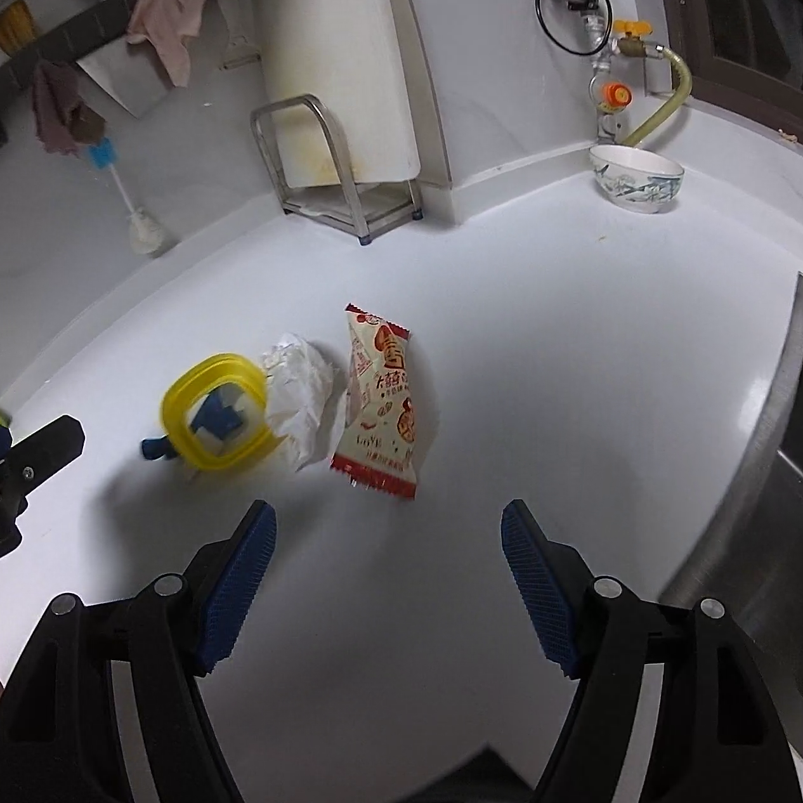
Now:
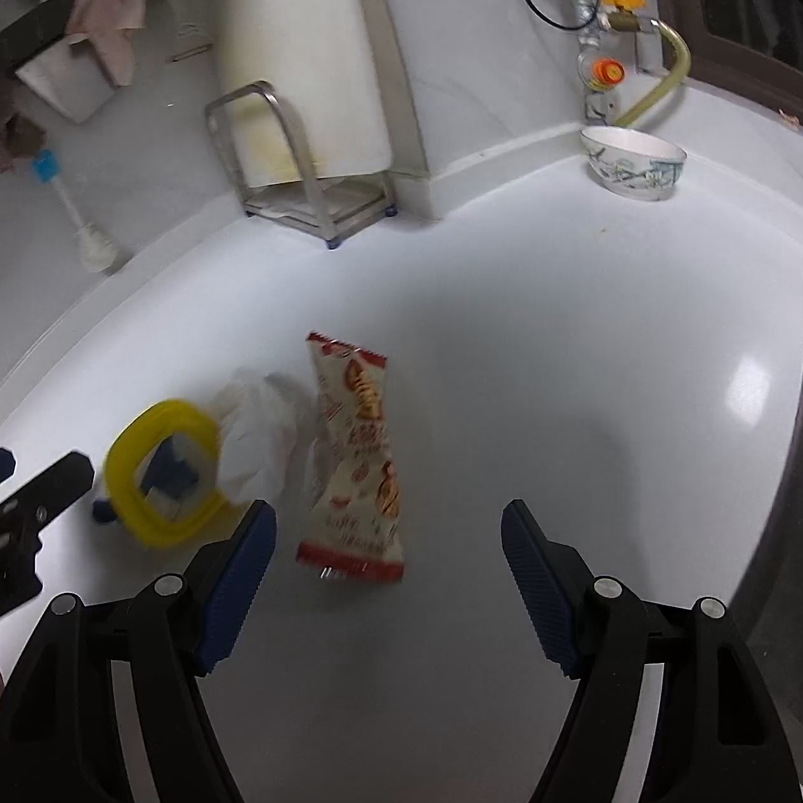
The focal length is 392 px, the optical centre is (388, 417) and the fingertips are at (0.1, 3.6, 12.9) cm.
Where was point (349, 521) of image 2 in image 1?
[374, 440]
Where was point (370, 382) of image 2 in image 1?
[395, 342]
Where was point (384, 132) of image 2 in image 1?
[413, 145]
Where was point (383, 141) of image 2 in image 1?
[413, 153]
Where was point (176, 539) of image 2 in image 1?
[220, 467]
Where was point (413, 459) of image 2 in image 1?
[427, 427]
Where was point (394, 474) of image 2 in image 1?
[411, 409]
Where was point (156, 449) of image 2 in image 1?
[206, 395]
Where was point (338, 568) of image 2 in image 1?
[362, 480]
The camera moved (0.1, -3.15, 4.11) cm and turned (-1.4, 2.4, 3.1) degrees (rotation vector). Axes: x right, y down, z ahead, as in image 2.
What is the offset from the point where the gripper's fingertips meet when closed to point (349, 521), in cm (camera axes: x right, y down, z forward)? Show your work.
Same point in image 1: (374, 440)
Lens distortion: small
With the camera's turn undone = (374, 440) rotated by (1.4, -2.4, -3.1) degrees = (359, 432)
Parallax in y = 432 − 521 = -89 px
Pixels from centre = 432 − 417 = 15 px
Depth = (focal length × move down − pixels from centre × move ahead) / parallax = (392 × (-3.15) − 15 × 4.11) / (-89) = (-1234.8 − 61.65) / (-89) = -1296.45 / (-89) = 14.6 cm
Right of the camera = (x − centre x) × depth / focal length = (349 − 388) × 14.6 / 392 = -1.5 cm
Down from the camera = (y − centre y) × depth / focal length = (521 − 417) × 14.6 / 392 = 3.9 cm
Offset = (right, down, depth) − fingertips = (-1.5, 3.9, 14.6) − (0.1, 3.6, 12.9) = (-1.6, 0.3, 1.7) cm
Would closing now pinch that exact spot? maybe
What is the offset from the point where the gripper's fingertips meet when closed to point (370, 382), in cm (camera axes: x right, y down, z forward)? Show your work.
Same point in image 1: (395, 342)
Lens distortion: small
With the camera's turn undone = (395, 342) rotated by (1.4, -2.4, -3.1) degrees = (374, 332)
Parallax in y = 332 − 382 = -50 px
Pixels from centre = 332 − 417 = -85 px
Depth = (focal length × move down − pixels from centre × move ahead) / parallax = (392 × (-3.15) − (-85) × 4.11) / (-50) = (-1234.8 − (-349.35)) / (-50) = -885.45 / (-50) = 17.7 cm
Right of the camera = (x − centre x) × depth / focal length = (370 − 388) × 17.7 / 392 = -0.8 cm
Down from the camera = (y − centre y) × depth / focal length = (382 − 417) × 17.7 / 392 = -1.6 cm
Offset = (right, down, depth) − fingertips = (-0.8, -1.6, 17.7) − (0.1, 3.6, 12.9) = (-0.9, -5.2, 4.8) cm
Would closing now pinch that exact spot? no
